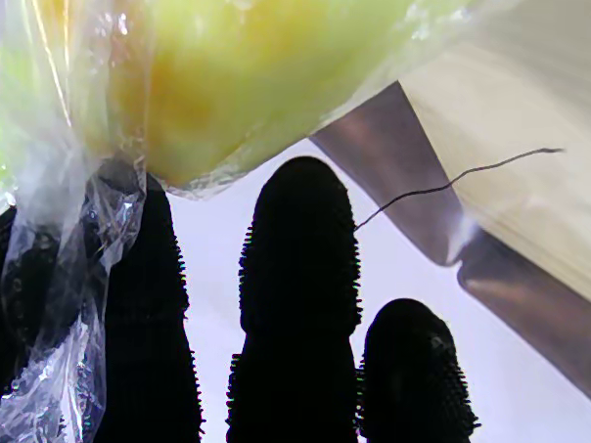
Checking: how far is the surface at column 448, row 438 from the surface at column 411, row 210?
31.0 cm
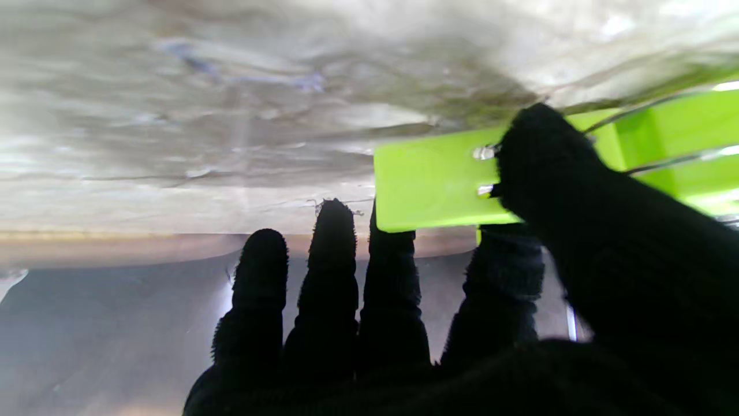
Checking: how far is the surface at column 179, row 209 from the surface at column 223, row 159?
13.5 cm
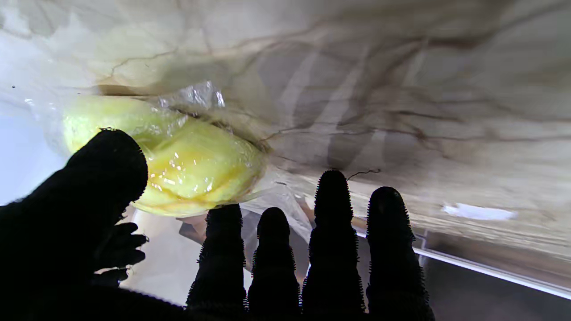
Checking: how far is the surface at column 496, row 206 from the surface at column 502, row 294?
45.8 cm
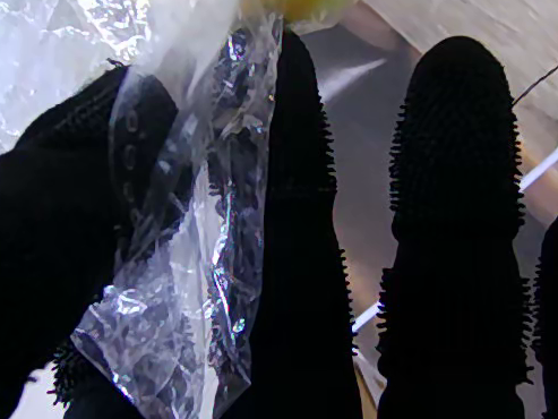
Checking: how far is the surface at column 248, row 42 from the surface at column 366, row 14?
55.3 cm
